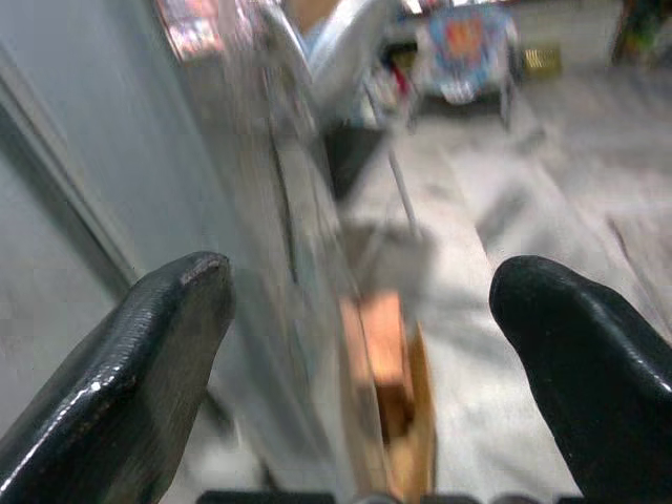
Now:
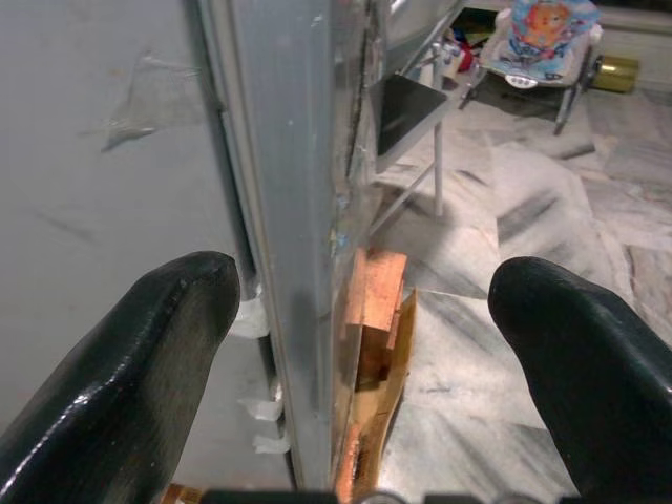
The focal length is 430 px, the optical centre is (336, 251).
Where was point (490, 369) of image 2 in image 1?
[515, 381]
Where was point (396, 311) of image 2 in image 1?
[404, 352]
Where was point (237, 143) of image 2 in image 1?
hidden
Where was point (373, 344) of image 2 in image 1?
[390, 393]
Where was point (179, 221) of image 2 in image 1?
hidden
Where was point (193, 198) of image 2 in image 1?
hidden
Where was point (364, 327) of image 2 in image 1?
[376, 380]
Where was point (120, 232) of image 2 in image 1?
hidden
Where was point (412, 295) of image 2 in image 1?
[415, 329]
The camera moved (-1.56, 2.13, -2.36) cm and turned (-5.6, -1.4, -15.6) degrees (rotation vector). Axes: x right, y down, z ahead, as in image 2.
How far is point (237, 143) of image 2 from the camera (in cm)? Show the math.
In image 1: hidden, so can't triangulate
Depth ≈ 16.6 cm
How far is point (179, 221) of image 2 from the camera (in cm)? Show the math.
In image 1: hidden, so can't triangulate
Depth ≈ 19.9 cm
